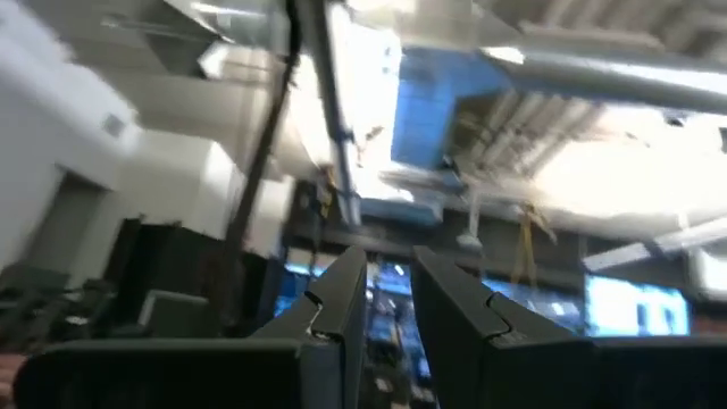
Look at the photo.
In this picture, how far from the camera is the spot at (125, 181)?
412.4 centimeters

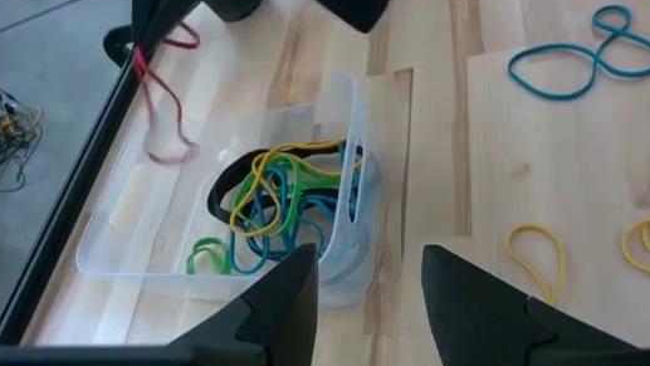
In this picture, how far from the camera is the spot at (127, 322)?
33.8 centimeters

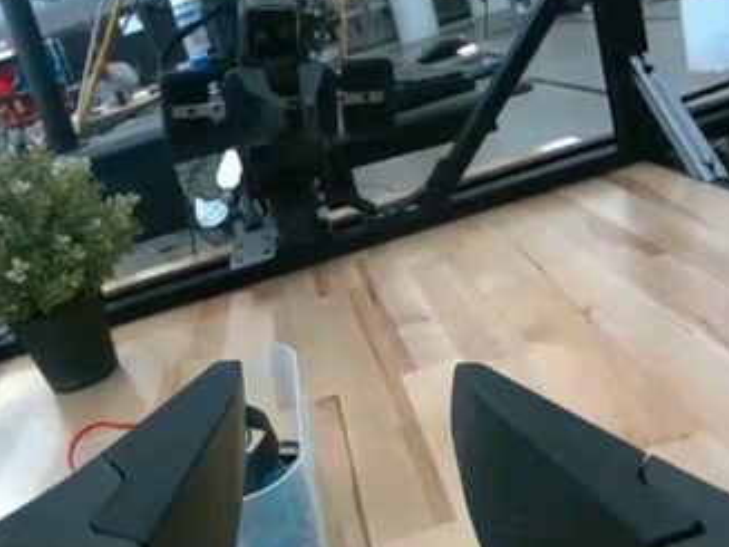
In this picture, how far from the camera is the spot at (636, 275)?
40.9 centimeters

